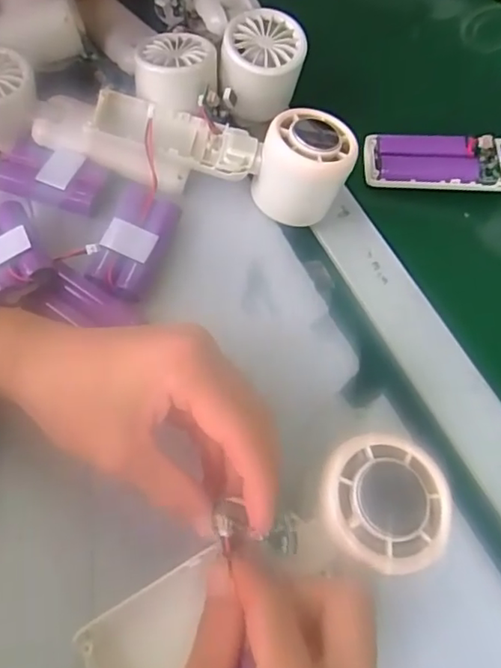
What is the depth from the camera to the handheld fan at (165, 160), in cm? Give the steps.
Edges: (46, 101), (346, 181)
Physical span parallel to the image plane ≈ 19.7 cm
Span in the image = √((346 − 46)² + (181 − 101)²) = 310 px
Focal length ≈ 570 px
Depth = focal length × physical span ÷ span in the image = 570 × 19.7 ÷ 310 = 36.2 cm
